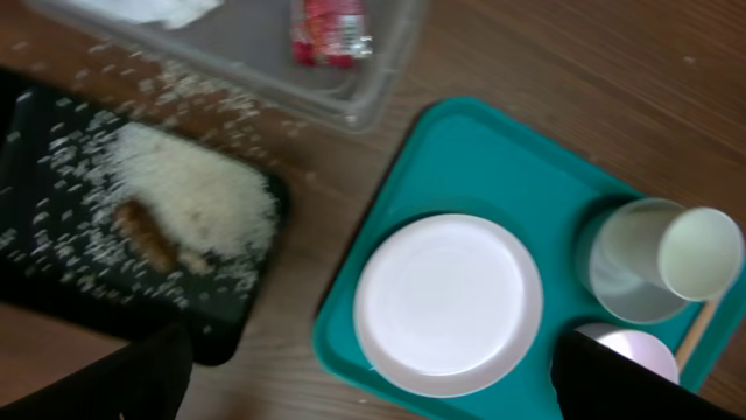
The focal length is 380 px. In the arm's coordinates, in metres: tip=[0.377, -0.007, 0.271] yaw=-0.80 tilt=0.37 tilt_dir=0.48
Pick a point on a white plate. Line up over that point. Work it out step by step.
White plate: pixel (449, 299)
Going straight down, the gripper lands at: (340, 214)
Gap right in the image ≈ 0.111 m
Gap up in the image ≈ -0.085 m
Image right, in the arm's axes = (cos(yaw), sin(yaw)) = (cos(-0.80), sin(-0.80)) = (0.697, -0.717)
Image up, in the arm's axes = (-sin(yaw), cos(yaw)) = (0.717, 0.697)
Move = gap right * image right + gap up * image up = 0.111 * (0.697, -0.717) + (-0.085) * (0.717, 0.697) = (0.016, -0.139) m
New position = tip + move = (0.377, -0.007) + (0.016, -0.139) = (0.393, -0.146) m
Distance to move = sqrt(0.016^2 + (-0.139)^2) = 0.140 m
Lined up before moving (within 0.02 m)? 0.140 >= 0.02, so no
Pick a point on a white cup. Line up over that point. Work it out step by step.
White cup: pixel (671, 243)
Going straight down, the gripper lands at: (340, 214)
Gap right in the image ≈ 0.269 m
Gap up in the image ≈ -0.012 m
Image right, in the arm's axes = (cos(yaw), sin(yaw)) = (cos(-0.80), sin(-0.80)) = (0.697, -0.717)
Image up, in the arm's axes = (-sin(yaw), cos(yaw)) = (0.717, 0.697)
Move = gap right * image right + gap up * image up = 0.269 * (0.697, -0.717) + (-0.012) * (0.717, 0.697) = (0.179, -0.201) m
New position = tip + move = (0.377, -0.007) + (0.179, -0.201) = (0.556, -0.208) m
Distance to move = sqrt(0.179^2 + (-0.201)^2) = 0.269 m
Lined up before moving (within 0.02 m)? 0.269 >= 0.02, so no
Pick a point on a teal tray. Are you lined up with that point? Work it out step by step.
Teal tray: pixel (480, 168)
Going straight down, the gripper lands at: (340, 214)
Gap right in the image ≈ 0.139 m
Gap up in the image ≈ 0.048 m
Image right, in the arm's axes = (cos(yaw), sin(yaw)) = (cos(-0.80), sin(-0.80)) = (0.697, -0.717)
Image up, in the arm's axes = (-sin(yaw), cos(yaw)) = (0.717, 0.697)
Move = gap right * image right + gap up * image up = 0.139 * (0.697, -0.717) + 0.048 * (0.717, 0.697) = (0.131, -0.066) m
New position = tip + move = (0.377, -0.007) + (0.131, -0.066) = (0.508, -0.073) m
Distance to move = sqrt(0.131^2 + (-0.066)^2) = 0.147 m
Lined up (within 0.02 m)? 0.147 >= 0.02, so no
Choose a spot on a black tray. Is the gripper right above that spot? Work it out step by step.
Black tray: pixel (120, 313)
Going straight down, the gripper lands at: (340, 214)
Gap right in the image ≈ -0.211 m
Gap up in the image ≈ -0.095 m
Image right, in the arm's axes = (cos(yaw), sin(yaw)) = (cos(-0.80), sin(-0.80)) = (0.697, -0.717)
Image up, in the arm's axes = (-sin(yaw), cos(yaw)) = (0.717, 0.697)
Move = gap right * image right + gap up * image up = -0.211 * (0.697, -0.717) + (-0.095) * (0.717, 0.697) = (-0.215, 0.085) m
New position = tip + move = (0.377, -0.007) + (-0.215, 0.085) = (0.162, 0.078) m
Distance to move = sqrt((-0.215)^2 + 0.085^2) = 0.231 m
Lined up (within 0.02 m)? 0.231 >= 0.02, so no
